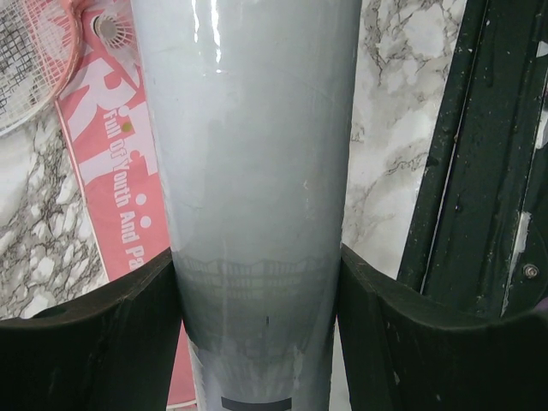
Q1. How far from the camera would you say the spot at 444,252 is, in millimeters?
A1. Maybe 297 millimeters.

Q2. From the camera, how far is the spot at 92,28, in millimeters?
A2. Around 392 millimeters.

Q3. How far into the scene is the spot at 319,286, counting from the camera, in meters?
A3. 0.106 meters, roughly.

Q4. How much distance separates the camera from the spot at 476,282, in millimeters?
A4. The spot at 476,282 sits about 287 millimeters away.

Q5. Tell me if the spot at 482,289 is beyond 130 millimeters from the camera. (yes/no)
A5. Yes.

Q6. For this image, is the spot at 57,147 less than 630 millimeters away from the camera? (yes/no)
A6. Yes.

